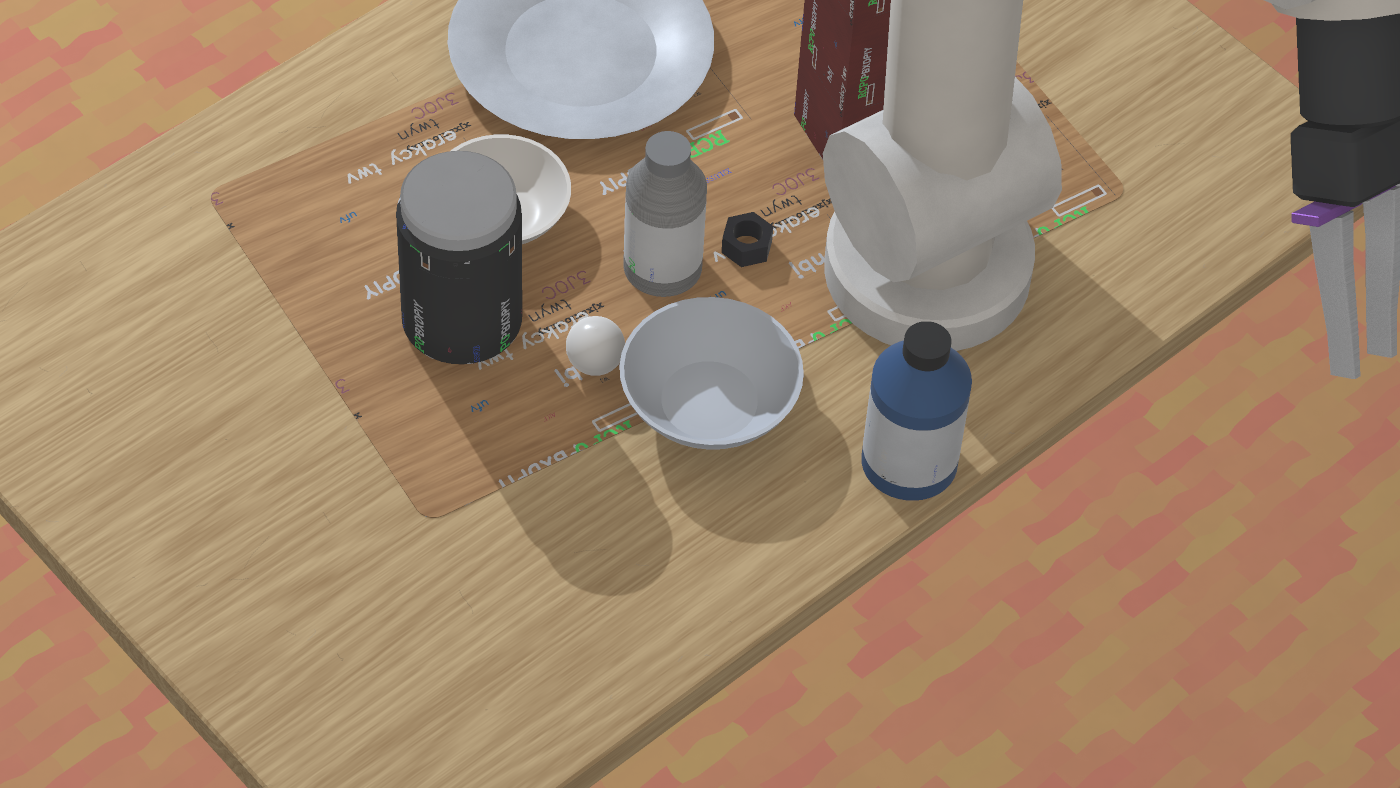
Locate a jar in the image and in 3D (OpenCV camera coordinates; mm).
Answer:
(460, 257), at (-154, -88, 2197)

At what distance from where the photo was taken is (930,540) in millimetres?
3057

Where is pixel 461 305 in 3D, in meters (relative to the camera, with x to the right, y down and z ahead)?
(-0.156, -0.058, 2.234)

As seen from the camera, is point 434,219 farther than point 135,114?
No

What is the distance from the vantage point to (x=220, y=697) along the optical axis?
213.4 centimetres

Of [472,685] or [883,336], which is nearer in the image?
[472,685]

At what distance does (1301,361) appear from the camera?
3192 millimetres

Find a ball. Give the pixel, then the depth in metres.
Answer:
(595, 345), 2.262 metres

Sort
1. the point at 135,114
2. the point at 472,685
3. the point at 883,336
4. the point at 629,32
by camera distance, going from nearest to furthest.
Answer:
the point at 472,685 < the point at 883,336 < the point at 629,32 < the point at 135,114

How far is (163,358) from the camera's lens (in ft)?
7.51

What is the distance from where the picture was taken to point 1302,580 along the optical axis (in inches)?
119.94

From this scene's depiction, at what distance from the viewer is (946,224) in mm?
2216

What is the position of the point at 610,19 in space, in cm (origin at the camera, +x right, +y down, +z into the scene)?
(-6.5, -27.2, 247.8)

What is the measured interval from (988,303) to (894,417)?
6.24 inches

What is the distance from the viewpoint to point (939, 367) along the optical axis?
215.7cm

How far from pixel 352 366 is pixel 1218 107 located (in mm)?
656

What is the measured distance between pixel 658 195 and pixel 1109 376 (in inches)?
13.03

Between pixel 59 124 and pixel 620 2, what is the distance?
3.256 feet

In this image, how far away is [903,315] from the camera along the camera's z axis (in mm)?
2288
